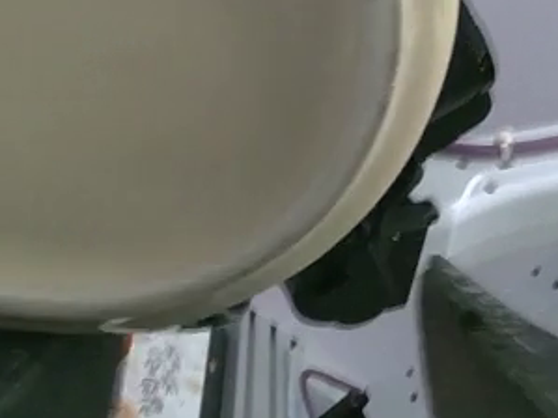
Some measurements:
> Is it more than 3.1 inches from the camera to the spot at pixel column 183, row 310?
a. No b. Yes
b
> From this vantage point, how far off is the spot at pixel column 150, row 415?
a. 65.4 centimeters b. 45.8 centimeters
a
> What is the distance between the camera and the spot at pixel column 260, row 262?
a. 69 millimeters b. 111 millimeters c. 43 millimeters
b
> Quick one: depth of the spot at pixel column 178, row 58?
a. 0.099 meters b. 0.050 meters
a
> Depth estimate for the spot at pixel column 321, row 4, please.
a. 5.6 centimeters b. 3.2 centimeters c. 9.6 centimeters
c
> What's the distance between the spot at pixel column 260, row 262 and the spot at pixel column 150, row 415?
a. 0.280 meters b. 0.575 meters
b
